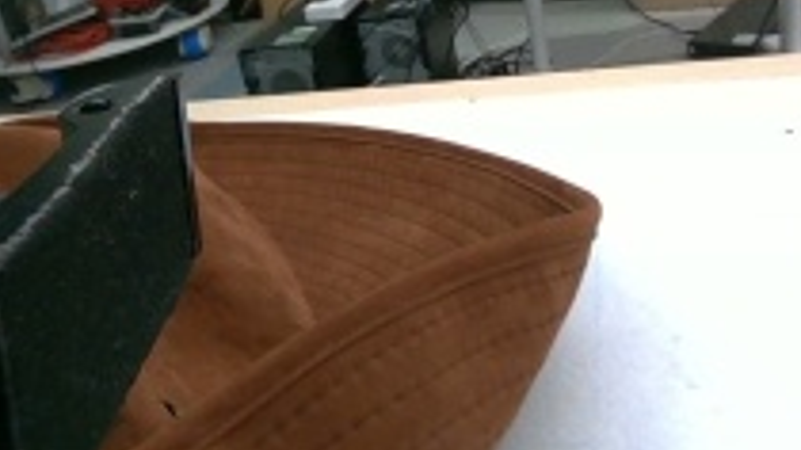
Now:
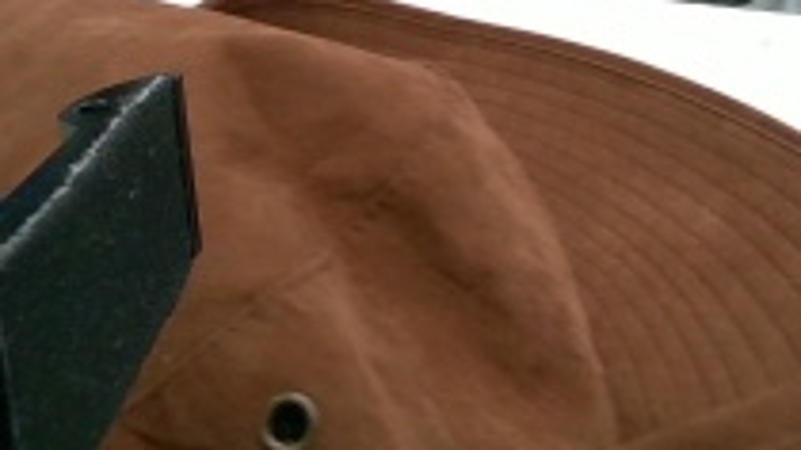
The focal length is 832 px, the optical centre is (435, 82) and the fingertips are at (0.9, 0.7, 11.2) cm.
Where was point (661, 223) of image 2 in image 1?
[384, 244]
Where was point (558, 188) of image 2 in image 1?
[300, 241]
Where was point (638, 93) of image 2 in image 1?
[357, 151]
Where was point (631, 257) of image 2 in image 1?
[362, 275]
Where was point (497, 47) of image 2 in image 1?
[237, 140]
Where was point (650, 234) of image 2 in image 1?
[375, 254]
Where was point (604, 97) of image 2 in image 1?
[330, 160]
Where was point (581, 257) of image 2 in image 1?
[321, 284]
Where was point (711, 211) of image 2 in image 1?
[418, 224]
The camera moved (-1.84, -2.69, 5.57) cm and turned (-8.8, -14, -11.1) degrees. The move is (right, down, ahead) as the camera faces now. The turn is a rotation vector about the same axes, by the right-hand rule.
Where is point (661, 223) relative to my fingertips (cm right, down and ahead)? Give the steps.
In image 1: (384, 244)
Lens distortion: small
Without the rotation = (384, 244) rotated by (8.8, 14, 11.1) degrees = (569, 122)
Parallax in y = 122 − 223 = -101 px
Pixels from centre = 122 − 82 = 40 px
Depth = (focal length × move down − pixels from centre × move ahead) / parallax = (832 × (-2.69) − 40 × 5.57) / (-101) = (-2238.08 − 222.8) / (-101) = -2460.88 / (-101) = 24.4 cm
Right of the camera = (x − centre x) × depth / focal length = (661 − 435) × 24.4 / 832 = 6.6 cm
Down from the camera = (y − centre y) × depth / focal length = (223 − 82) × 24.4 / 832 = 4.1 cm
Offset = (right, down, depth) − fingertips = (6.6, 4.1, 24.4) − (0.9, 0.7, 11.2) = (5.7, 3.4, 13.2) cm
If I closed now, would that point be between the fingertips? no
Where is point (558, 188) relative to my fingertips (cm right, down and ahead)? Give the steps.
In image 1: (300, 241)
Lens distortion: small
Without the rotation = (300, 241) rotated by (8.8, 14, 11.1) degrees = (489, 102)
Parallax in y = 102 − 188 = -86 px
Pixels from centre = 102 − 82 = 20 px
Depth = (focal length × move down − pixels from centre × move ahead) / parallax = (832 × (-2.69) − 20 × 5.57) / (-86) = (-2238.08 − 111.4) / (-86) = -2349.48 / (-86) = 27.3 cm
Right of the camera = (x − centre x) × depth / focal length = (558 − 435) × 27.3 / 832 = 4.0 cm
Down from the camera = (y − centre y) × depth / focal length = (188 − 82) × 27.3 / 832 = 3.5 cm
Offset = (right, down, depth) − fingertips = (4.0, 3.5, 27.3) − (0.9, 0.7, 11.2) = (3.1, 2.8, 16.1) cm
If I closed now, would that point be between the fingertips? no
